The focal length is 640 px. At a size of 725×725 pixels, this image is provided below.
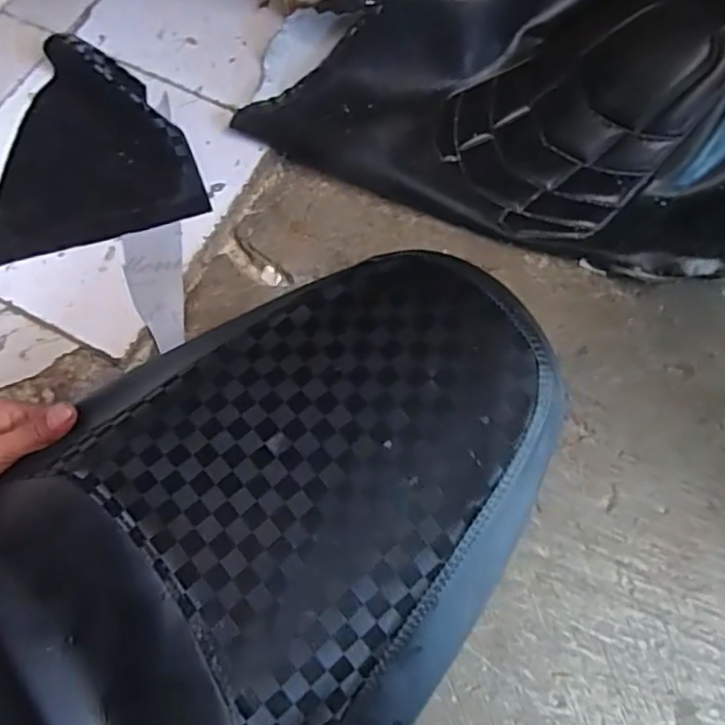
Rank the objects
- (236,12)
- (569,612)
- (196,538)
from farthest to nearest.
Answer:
(236,12) → (569,612) → (196,538)

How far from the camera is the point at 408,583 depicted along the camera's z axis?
36.6 cm

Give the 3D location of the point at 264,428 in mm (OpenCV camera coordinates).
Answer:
(-59, 40, 388)

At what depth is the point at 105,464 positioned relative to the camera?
39.6 centimetres

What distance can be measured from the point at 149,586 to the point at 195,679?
5.5 cm

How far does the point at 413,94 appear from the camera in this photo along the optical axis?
2.214 ft

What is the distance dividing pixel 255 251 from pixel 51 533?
0.342 meters

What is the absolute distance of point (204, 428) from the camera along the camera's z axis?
0.395 meters

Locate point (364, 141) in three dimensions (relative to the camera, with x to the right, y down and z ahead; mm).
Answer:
(2, -228, 652)

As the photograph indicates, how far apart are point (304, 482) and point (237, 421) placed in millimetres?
57

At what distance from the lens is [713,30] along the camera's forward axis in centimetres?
62.2

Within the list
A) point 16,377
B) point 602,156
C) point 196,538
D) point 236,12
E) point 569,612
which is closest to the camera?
point 196,538

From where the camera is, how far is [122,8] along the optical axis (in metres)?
0.732

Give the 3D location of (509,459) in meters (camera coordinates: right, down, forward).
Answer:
(0.085, 0.056, 0.373)

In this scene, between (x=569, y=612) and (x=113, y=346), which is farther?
(x=113, y=346)

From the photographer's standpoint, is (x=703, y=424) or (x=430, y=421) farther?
(x=703, y=424)

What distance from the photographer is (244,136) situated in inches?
26.15

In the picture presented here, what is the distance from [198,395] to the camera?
1.333 feet

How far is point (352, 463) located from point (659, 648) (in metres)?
0.311

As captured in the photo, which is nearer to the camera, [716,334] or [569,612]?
[569,612]

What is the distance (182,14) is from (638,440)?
67.2 centimetres

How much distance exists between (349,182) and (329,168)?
2.6cm

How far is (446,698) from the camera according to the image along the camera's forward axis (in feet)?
1.607
